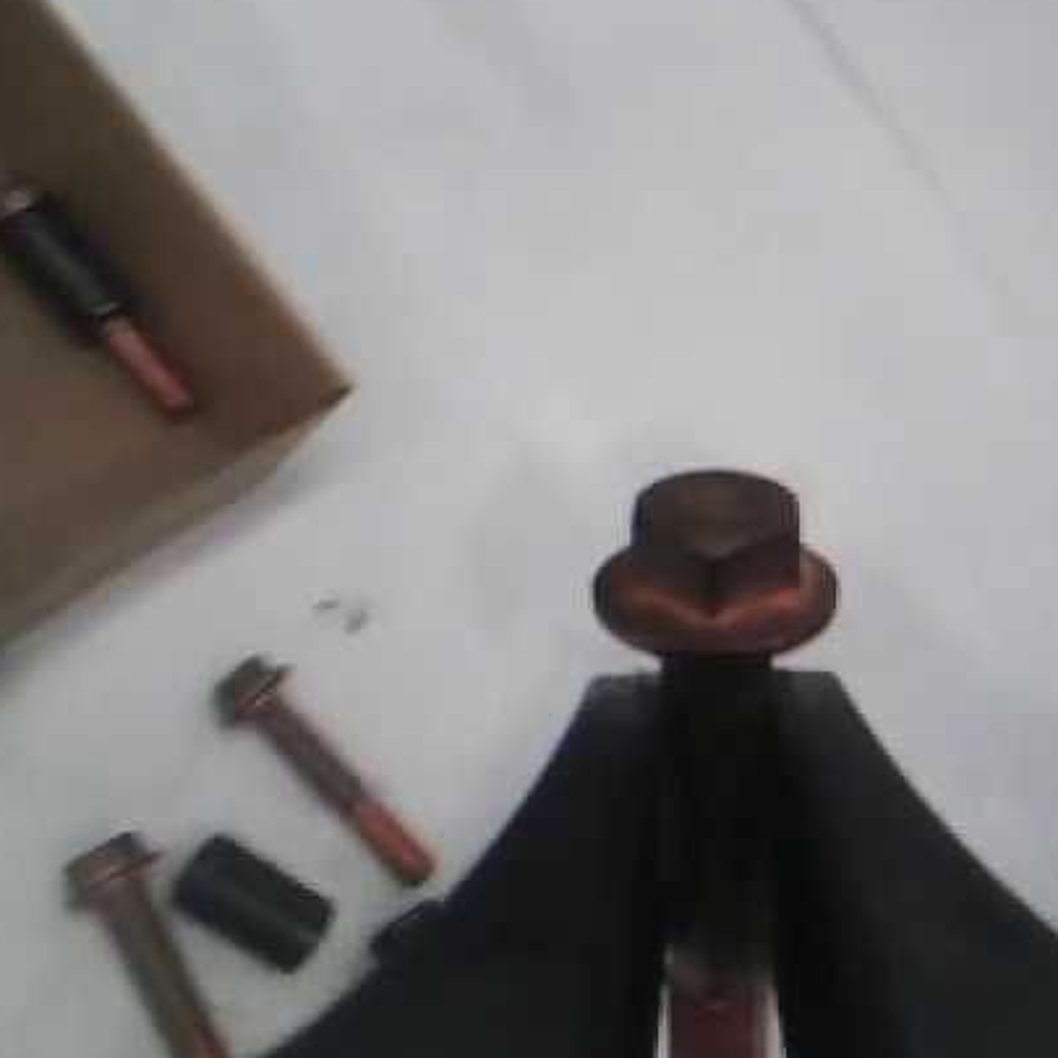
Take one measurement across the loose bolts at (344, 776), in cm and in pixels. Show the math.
Real size ≈ 7.8 cm
Edge pixels: (230, 671), (430, 855)
Size in pixels = sqrt((430 - 230)^2 + (855 - 671)^2) = 272 px
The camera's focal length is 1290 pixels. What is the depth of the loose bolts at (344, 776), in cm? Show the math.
Depth = focal length * real size / size in pixels = 1290 * 7.8 / 272 = 37.0 cm
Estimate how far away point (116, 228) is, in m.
0.389
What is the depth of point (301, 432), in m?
0.374
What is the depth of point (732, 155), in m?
0.730
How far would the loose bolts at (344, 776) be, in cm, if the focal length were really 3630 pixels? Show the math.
Depth = focal length * real size / size in pixels = 3630 * 7.8 / 272 = 104.1 cm
